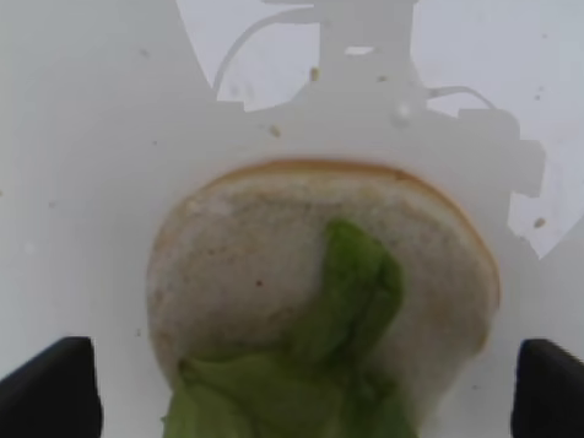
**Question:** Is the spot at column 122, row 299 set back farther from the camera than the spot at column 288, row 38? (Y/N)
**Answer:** Y

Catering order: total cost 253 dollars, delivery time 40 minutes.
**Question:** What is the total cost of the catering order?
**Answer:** The total cost of the catering order is 253 dollars.

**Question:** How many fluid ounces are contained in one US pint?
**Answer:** One US pint contains 16 US fluid ounces.

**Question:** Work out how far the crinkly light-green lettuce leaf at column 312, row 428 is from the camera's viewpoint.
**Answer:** 0.138 m

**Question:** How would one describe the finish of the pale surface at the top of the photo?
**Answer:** Glossy, with reflections

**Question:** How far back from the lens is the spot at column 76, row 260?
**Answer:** 0.164 m

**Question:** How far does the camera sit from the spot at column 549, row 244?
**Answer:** 0.148 m

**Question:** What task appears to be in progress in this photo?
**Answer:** Assembling a sandwich

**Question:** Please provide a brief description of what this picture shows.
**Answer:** The picture shows a piece of bread topped with green leaves on a pale, shiny surface scattered with crumbs, with dark gripper parts visible at the lower edges.

